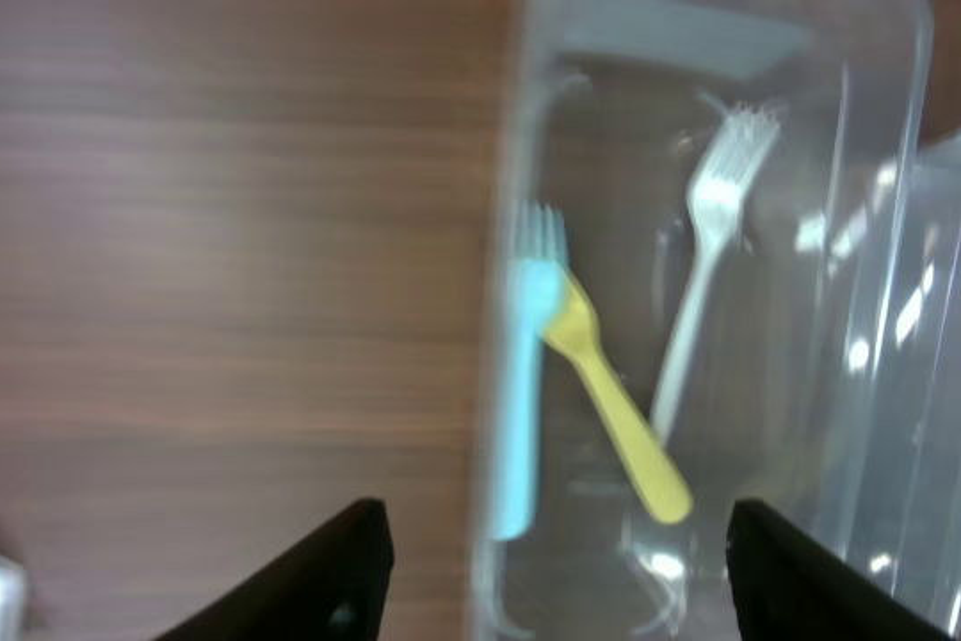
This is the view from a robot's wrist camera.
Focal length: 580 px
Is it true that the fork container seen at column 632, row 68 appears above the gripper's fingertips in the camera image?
Yes.
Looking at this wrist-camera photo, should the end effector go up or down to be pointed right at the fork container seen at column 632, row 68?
Camera frame says up.
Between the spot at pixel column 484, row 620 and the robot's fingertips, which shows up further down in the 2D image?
In the 2D image, the spot at pixel column 484, row 620 appears further down.
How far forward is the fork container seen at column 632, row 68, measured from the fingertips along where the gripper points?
Estimated 0.217 meters.
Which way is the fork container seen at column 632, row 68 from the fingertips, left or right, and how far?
0.031 meters to the right, roughly.
